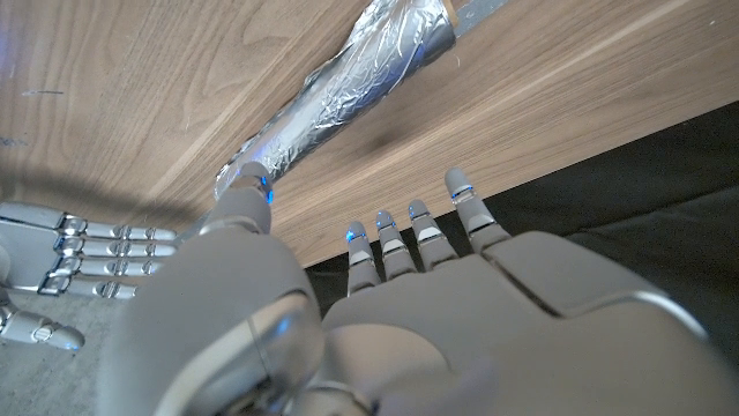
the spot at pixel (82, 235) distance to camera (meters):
0.304
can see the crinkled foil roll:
yes
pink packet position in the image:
not in frame
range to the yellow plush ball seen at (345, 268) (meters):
yellow plush ball not visible
